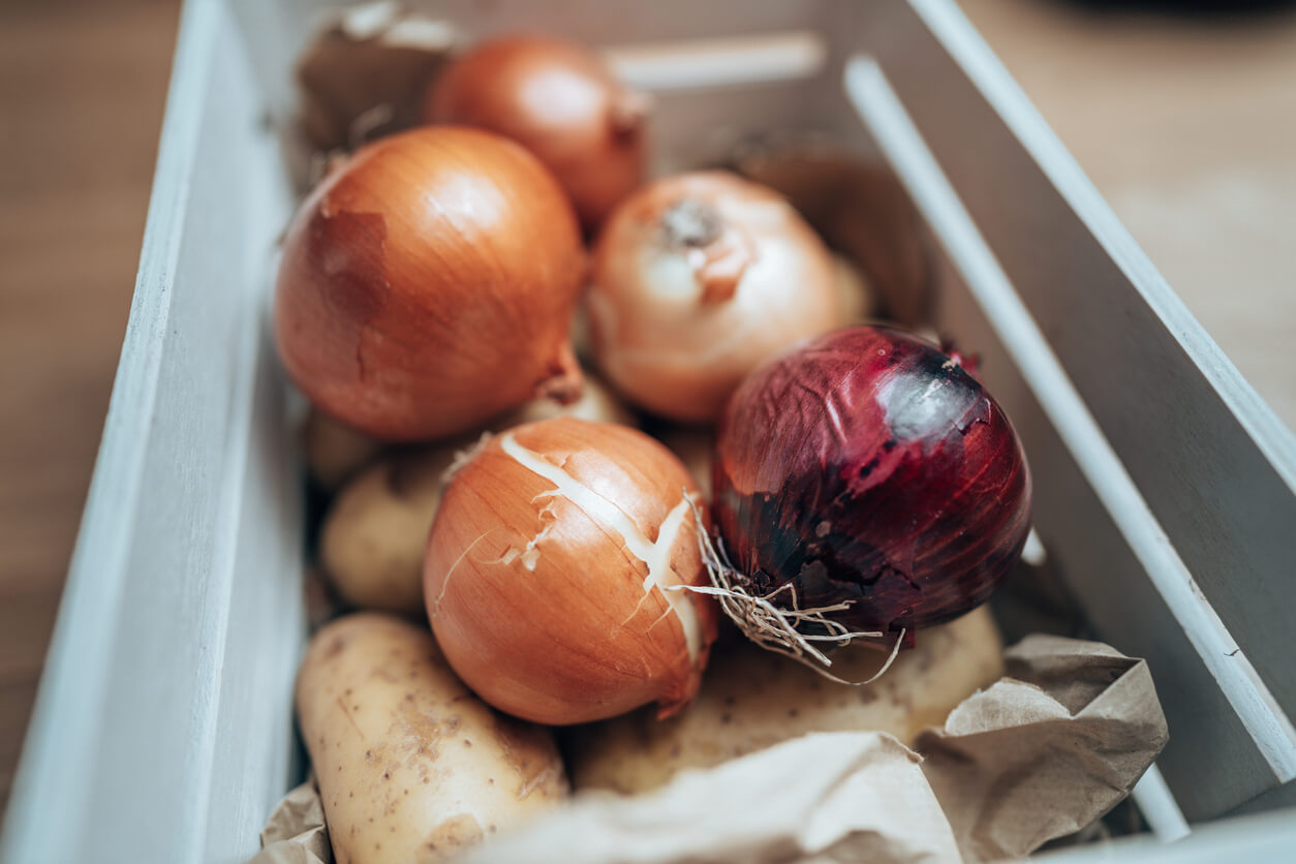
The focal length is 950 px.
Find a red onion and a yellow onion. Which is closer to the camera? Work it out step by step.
Red onion: at (868, 485), depth ≈ 19.7 cm
Yellow onion: at (430, 285), depth ≈ 23.2 cm
Compare the depths: 19.7 < 23.2
Closer to the camera: red onion
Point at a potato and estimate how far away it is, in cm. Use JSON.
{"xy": [791, 705], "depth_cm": 23.8}
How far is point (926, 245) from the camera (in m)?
0.324
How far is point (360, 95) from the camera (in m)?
0.336
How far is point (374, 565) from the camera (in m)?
0.273
